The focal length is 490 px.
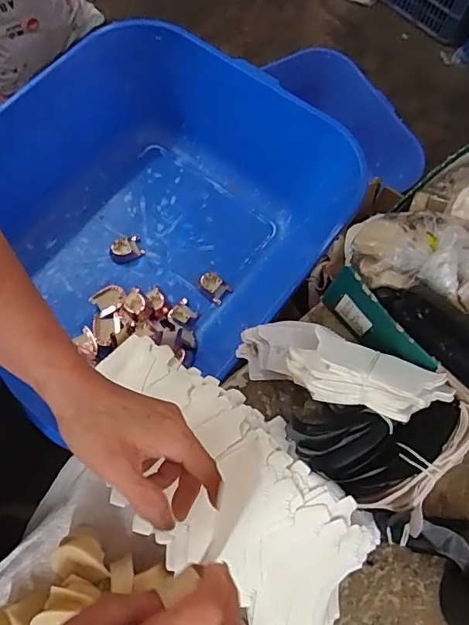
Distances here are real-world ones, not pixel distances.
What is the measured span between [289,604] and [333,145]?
611 millimetres

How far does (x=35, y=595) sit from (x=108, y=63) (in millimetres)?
771

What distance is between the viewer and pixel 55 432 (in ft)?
1.857

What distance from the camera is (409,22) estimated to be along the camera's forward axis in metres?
1.764

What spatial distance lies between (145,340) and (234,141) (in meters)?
0.499

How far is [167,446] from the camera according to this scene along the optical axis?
310 mm

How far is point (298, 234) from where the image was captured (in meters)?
0.845

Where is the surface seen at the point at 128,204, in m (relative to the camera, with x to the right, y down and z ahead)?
(-0.188, -0.191, 0.858)

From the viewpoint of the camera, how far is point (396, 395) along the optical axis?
0.427 m

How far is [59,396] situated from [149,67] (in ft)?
2.331

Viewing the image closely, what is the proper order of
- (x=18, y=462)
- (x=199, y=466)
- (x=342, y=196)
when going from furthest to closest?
(x=342, y=196), (x=18, y=462), (x=199, y=466)

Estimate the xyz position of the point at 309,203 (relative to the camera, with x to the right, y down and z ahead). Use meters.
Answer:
(0.128, -0.186, 0.823)

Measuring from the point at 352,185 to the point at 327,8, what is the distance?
133.6cm

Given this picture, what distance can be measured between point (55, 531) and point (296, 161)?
0.640 m

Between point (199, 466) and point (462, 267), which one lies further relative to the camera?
point (462, 267)

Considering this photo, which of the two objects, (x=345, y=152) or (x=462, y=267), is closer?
(x=462, y=267)

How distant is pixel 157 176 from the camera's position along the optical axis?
876mm

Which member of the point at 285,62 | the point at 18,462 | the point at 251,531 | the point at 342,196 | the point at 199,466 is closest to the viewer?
the point at 199,466

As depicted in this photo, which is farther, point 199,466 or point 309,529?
point 309,529

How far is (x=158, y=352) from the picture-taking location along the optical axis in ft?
1.598

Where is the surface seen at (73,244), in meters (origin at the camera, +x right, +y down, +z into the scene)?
(-0.276, -0.118, 0.836)

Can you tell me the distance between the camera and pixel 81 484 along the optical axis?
0.462m

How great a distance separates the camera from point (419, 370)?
0.441 m
